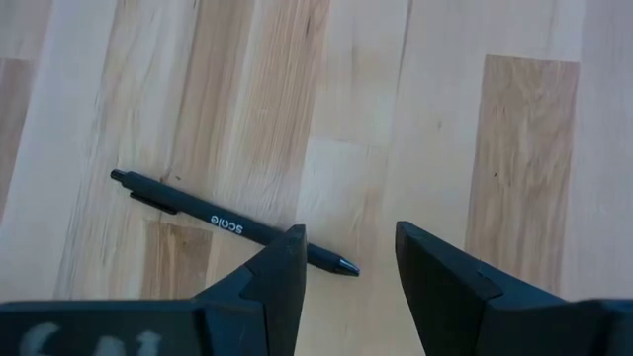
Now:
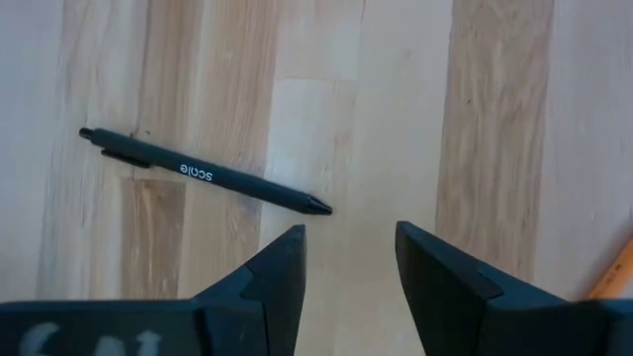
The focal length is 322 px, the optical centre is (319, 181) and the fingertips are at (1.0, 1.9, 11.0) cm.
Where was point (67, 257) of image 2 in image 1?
[83, 296]
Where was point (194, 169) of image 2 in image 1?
[225, 221]
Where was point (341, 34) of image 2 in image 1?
[377, 102]
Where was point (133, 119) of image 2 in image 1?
[164, 164]
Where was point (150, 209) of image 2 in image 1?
[174, 254]
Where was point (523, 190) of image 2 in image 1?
[546, 263]
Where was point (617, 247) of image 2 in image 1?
out of view
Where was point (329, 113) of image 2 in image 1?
[361, 174]
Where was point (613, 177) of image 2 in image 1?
out of view
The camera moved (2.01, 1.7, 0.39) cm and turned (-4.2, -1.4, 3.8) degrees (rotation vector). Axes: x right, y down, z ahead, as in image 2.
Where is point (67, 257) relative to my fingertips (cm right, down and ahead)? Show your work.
Same point in image 1: (83, 296)
Lens distortion: small
With the camera's turn undone = (83, 296) rotated by (4.2, 1.4, -3.8) degrees = (107, 283)
Shift in x = 107 - 67 = 40 px
Pixels from centre = 107 - 319 = -212 px
Depth = (focal length · move right - pixels from centre · move ahead) / shift = (322 · 2.01 - (-212) · 0.39) / 40 = (647.22 - (-82.68)) / 40 = 729.9 / 40 = 18.2 cm
Right of the camera ≈ -14.5 cm
Down from the camera ≈ 4.4 cm
Offset = (right, down, depth) - fingertips = (-14.5, 4.4, 18.2) - (1.0, 1.9, 11.0) = (-15.5, 2.5, 7.2) cm
Between the fingers? no
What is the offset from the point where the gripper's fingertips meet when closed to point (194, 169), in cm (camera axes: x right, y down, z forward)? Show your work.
Same point in image 1: (225, 221)
Lens distortion: small
With the camera's turn undone = (225, 221) rotated by (4.2, 1.4, -3.8) degrees = (236, 203)
Shift in x = 236 - 194 = 42 px
Pixels from centre = 236 - 319 = -83 px
Depth = (focal length · move right - pixels from centre · move ahead) / shift = (322 · 2.01 - (-83) · 0.39) / 42 = (647.22 - (-32.37)) / 42 = 679.59 / 42 = 16.2 cm
Right of the camera = (x - centre x) · depth / focal length = (194 - 319) · 16.2 / 322 = -6.3 cm
Down from the camera = (y - centre y) · depth / focal length = (169 - 181) · 16.2 / 322 = -0.6 cm
Offset = (right, down, depth) - fingertips = (-6.3, -0.6, 16.2) - (1.0, 1.9, 11.0) = (-7.3, -2.5, 5.2) cm
Between the fingers? no
